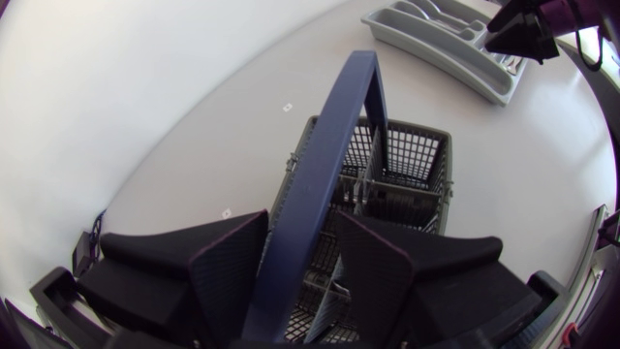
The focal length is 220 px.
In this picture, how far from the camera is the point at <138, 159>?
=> I'd estimate 57.0cm.
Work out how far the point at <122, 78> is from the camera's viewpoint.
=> I'd say 40.6cm.
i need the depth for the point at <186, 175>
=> I'd estimate 45.2cm.
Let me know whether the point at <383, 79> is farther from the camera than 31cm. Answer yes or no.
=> yes
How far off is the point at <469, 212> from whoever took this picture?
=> Somewhere near 22.3cm.
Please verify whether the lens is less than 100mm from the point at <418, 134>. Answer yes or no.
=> no
